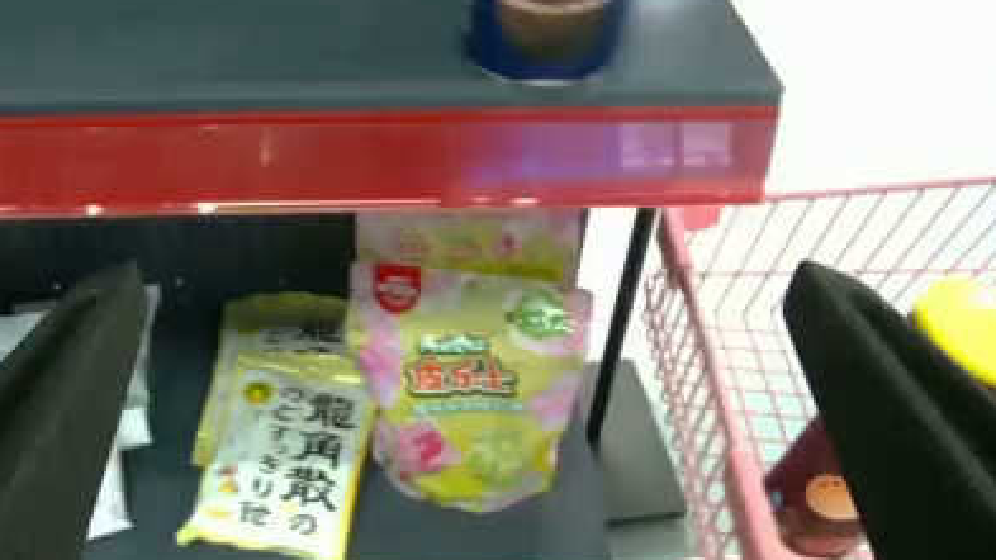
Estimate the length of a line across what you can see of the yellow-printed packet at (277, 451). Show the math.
Real size ≈ 12.0 cm
Endpoints: (220, 440), (361, 469)
Size in the image = √((361 - 220)² + (469 - 440)²) = 144 px
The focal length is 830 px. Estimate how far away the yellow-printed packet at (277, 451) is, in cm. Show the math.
Distance = focal length × real size / size in the image = 830 × 12.0 / 144 = 69.2 cm
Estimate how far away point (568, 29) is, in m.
0.315
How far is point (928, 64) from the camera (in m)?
2.224
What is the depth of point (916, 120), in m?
2.070
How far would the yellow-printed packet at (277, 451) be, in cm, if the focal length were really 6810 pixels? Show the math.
Distance = focal length × real size / size in the image = 6810 × 12.0 / 144 = 567.5 cm
